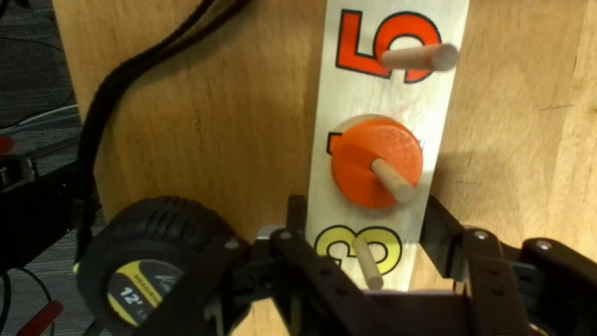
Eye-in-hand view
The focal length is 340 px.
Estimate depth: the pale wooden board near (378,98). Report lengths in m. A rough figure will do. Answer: Estimated at 0.14 m.
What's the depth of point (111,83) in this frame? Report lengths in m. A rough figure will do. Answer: Roughly 0.14 m.
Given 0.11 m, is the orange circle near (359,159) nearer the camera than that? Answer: no
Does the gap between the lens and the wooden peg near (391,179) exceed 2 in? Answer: yes
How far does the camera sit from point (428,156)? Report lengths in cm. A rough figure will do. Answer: Around 15 cm.
